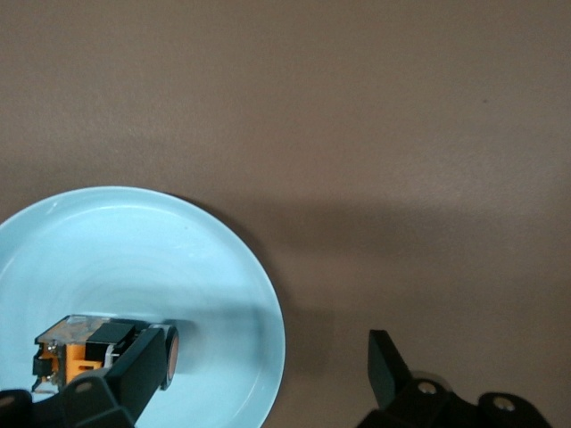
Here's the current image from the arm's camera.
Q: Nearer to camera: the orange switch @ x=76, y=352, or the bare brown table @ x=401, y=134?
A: Going with the orange switch.
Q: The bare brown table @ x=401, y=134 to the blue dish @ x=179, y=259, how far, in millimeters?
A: About 156 mm, straight-line.
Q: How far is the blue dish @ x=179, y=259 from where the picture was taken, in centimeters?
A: I'd estimate 20.7 cm.
